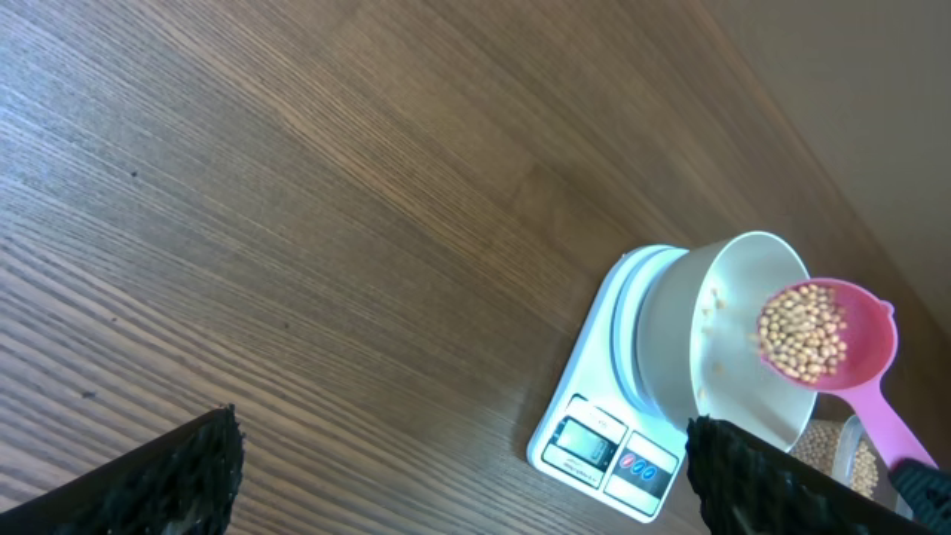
gripper pushed 0.1 metres where it points... still short of the pink scoop?
=> Yes.
Tool frame: the scale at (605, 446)'s up/down offset from the tool axis in metres?
=> down by 0.22
How should I move, left or right, to get my gripper in line with the bowl at (691, 363)?
=> right
Would the gripper still be short of the scale after advancing 0.4 metres in the direction it points?
=> No.
How far should the end effector advance along its axis to be level with the bowl at (691, 363) in metres? Leave out the unit.
=> 0.17
